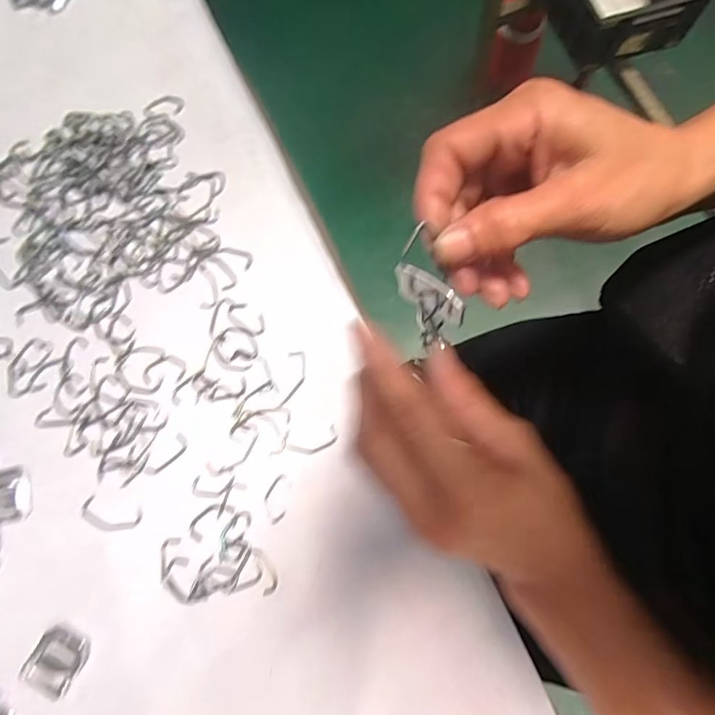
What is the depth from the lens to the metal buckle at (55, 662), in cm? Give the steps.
Opposite edges: (76, 631), (36, 691)
True size across the line of sight ≈ 4.4 cm
Size in pixels = sqrt((76 - 36)^2 + (691 - 631)^2) = 72 px
Focal length ≈ 470 px
Distance = focal length * true size / size in pixels = 470 * 4.4 / 72 = 28.7 cm
